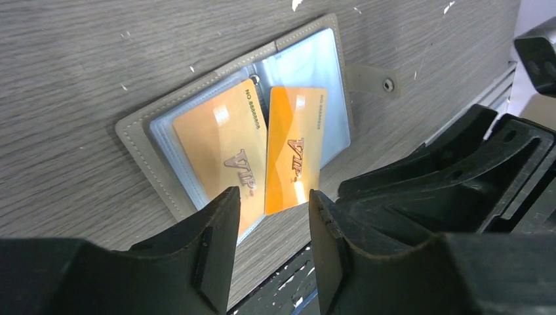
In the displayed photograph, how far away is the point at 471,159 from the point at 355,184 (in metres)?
0.084

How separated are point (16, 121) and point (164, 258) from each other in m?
0.106

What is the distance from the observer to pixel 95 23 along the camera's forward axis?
11.7cm

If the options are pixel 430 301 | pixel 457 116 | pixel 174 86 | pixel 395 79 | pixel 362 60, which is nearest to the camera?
pixel 430 301

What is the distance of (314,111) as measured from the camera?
0.201 metres

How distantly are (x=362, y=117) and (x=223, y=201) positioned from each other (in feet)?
0.603

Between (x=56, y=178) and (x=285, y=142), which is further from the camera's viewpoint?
(x=285, y=142)

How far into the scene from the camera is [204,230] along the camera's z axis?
0.289 feet

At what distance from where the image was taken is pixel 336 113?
218 mm

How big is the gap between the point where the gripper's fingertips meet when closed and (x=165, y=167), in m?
0.059

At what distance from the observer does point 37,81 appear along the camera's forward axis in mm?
110

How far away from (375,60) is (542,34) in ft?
0.369

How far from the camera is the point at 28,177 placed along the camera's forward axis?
11.6cm

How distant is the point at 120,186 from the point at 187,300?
99 millimetres

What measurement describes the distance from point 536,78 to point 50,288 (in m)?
0.246

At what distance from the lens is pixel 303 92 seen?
0.190 m

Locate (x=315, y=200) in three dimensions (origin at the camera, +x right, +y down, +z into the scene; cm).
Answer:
(1.6, 1.8, 12.3)

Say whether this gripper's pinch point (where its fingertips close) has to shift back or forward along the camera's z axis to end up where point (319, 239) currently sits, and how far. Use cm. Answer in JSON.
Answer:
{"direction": "back", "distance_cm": 4.5}

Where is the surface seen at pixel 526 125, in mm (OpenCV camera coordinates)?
(131, -18, 148)

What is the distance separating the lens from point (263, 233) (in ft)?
0.713

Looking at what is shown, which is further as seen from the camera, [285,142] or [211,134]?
[285,142]

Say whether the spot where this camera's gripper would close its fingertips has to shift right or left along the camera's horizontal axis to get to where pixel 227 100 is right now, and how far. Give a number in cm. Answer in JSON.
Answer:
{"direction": "left", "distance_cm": 2.4}

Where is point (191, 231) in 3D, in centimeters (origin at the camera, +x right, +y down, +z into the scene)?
(-2.7, 2.3, 8.7)

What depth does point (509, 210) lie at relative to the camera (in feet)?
0.492

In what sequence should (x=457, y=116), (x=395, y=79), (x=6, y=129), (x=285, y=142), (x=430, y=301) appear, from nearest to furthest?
1. (x=430, y=301)
2. (x=6, y=129)
3. (x=285, y=142)
4. (x=395, y=79)
5. (x=457, y=116)

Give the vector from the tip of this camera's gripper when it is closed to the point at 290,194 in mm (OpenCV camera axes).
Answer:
(12, 7, 51)

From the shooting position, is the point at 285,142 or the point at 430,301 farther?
the point at 285,142
